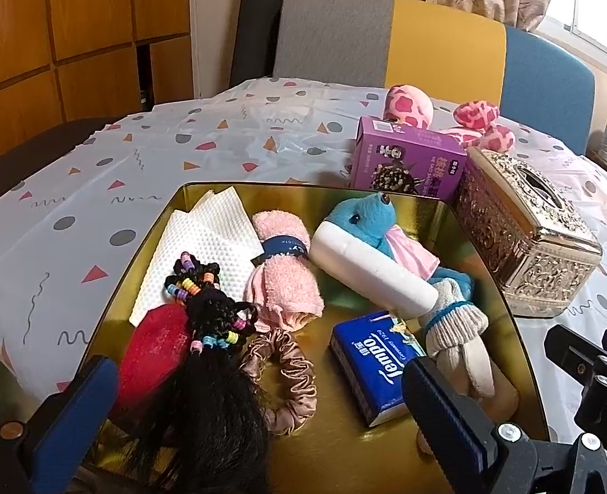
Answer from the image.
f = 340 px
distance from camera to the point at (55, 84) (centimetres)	69
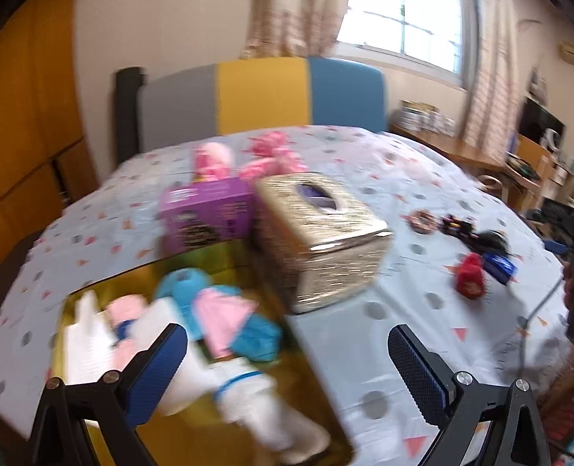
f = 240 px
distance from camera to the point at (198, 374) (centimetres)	15
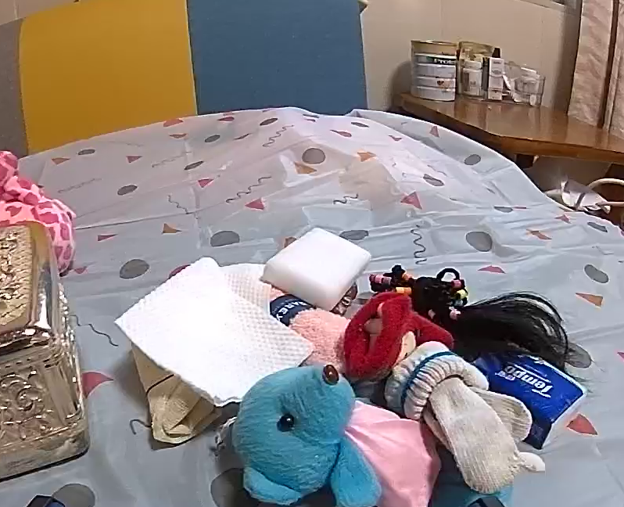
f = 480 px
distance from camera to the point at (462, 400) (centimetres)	24
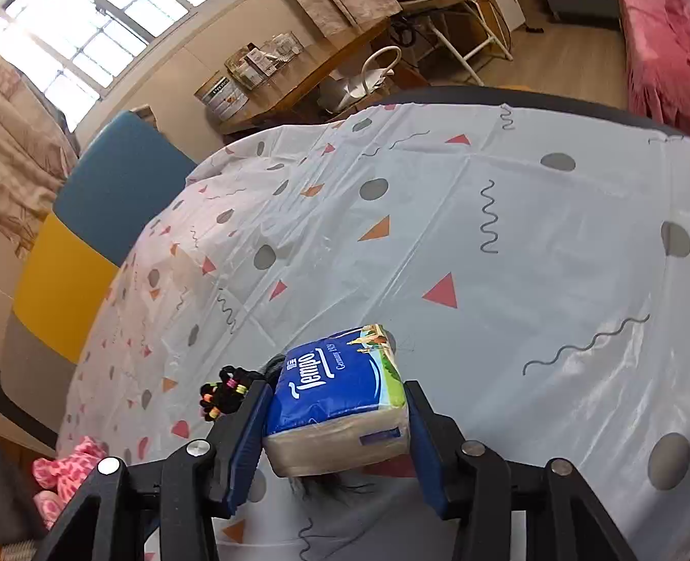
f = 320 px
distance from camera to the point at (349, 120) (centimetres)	43
